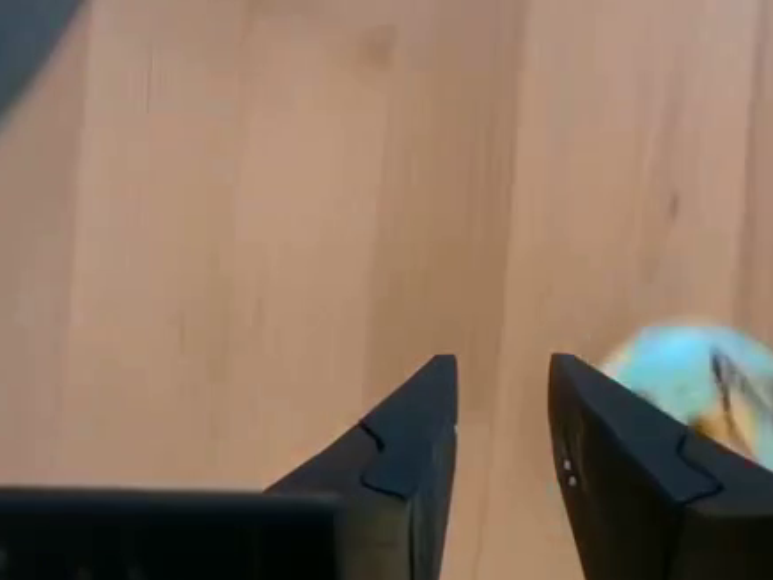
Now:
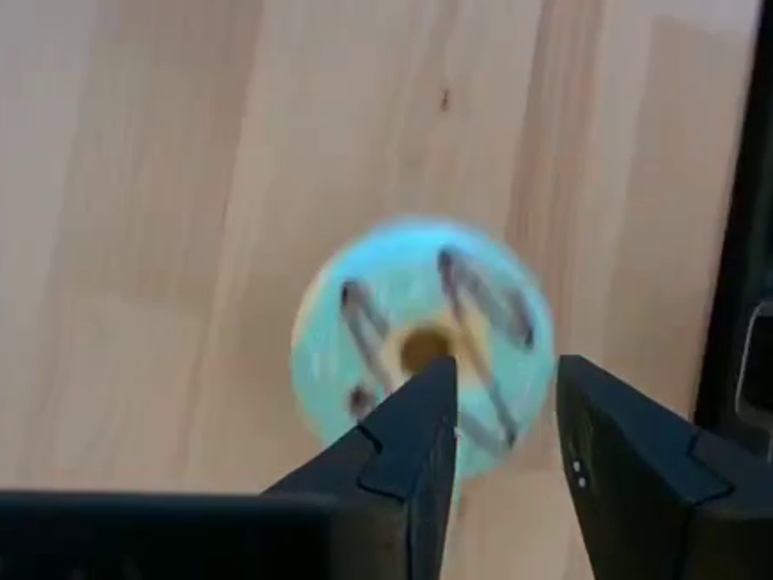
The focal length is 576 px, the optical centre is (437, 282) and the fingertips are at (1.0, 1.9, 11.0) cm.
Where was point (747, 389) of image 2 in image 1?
out of view
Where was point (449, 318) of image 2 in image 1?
[720, 411]
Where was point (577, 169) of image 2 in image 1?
out of view
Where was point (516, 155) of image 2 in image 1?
[736, 246]
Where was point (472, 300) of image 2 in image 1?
[740, 398]
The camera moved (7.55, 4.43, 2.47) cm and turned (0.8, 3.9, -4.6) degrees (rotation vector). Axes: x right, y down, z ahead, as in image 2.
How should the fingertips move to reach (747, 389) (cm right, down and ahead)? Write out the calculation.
Match in image 1: out of view, so can't triangulate
Depth: about 21.8 cm
Right of the camera = (x - centre x) * depth / focal length = (747 - 437) * 21.8 / 576 = 11.7 cm
Down from the camera = (y - centre y) * depth / focal length = (389 - 282) * 21.8 / 576 = 4.0 cm
From the fingertips = (right, down, depth) - fingertips = (11.7, 4.0, 21.8) - (1.0, 1.9, 11.0) = (10.7, 2.1, 10.8) cm
Between the fingers? no
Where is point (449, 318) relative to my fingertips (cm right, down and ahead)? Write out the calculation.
Match in image 1: (720, 411)
Lens distortion: small
Corrected for the turn = (720, 411) rotated by (-0.8, -3.9, 4.6) degrees = (663, 436)
Parallax in x = 663 - 449 = 214 px
Pixels from centre = 663 - 437 = 226 px
Depth = (focal length * move right - pixels from centre * move ahead) / parallax = (576 * 7.55 - 226 * 2.47) / 214 = (4348.8 - 558.22) / 214 = 3790.58 / 214 = 17.7 cm
Right of the camera = (x - centre x) * depth / focal length = (449 - 437) * 17.7 / 576 = 0.4 cm
Down from the camera = (y - centre y) * depth / focal length = (318 - 282) * 17.7 / 576 = 1.1 cm
From the fingertips = (right, down, depth) - fingertips = (0.4, 1.1, 17.7) - (1.0, 1.9, 11.0) = (-0.6, -0.8, 6.7) cm
Between the fingers? no
